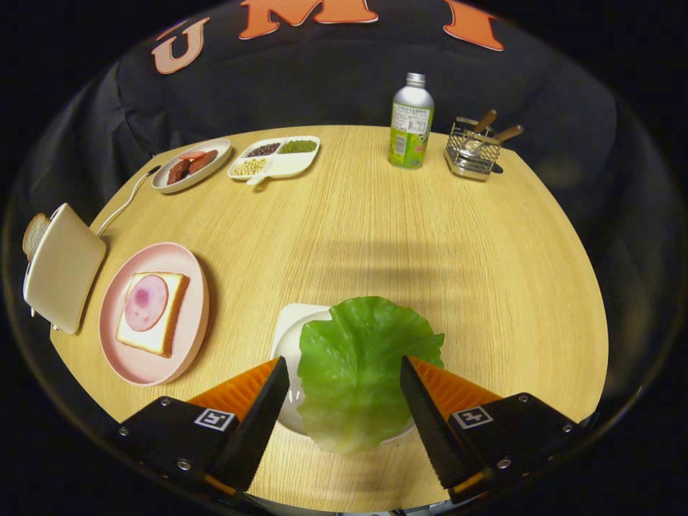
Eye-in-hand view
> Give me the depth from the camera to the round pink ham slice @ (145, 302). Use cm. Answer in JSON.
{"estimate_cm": 20.2}
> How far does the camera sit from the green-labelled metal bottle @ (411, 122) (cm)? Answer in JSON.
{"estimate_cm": 27.4}
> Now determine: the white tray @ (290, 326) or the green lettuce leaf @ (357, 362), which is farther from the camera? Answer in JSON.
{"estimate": "white tray"}
